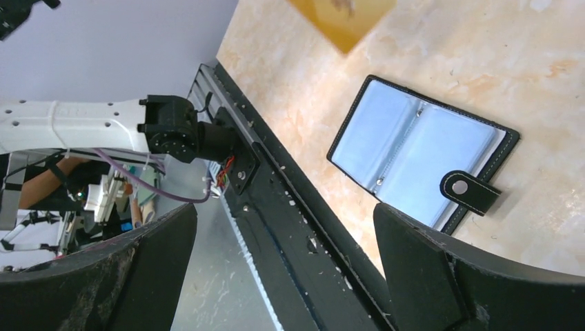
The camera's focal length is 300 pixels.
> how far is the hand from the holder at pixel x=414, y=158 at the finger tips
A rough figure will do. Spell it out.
sixteen centimetres
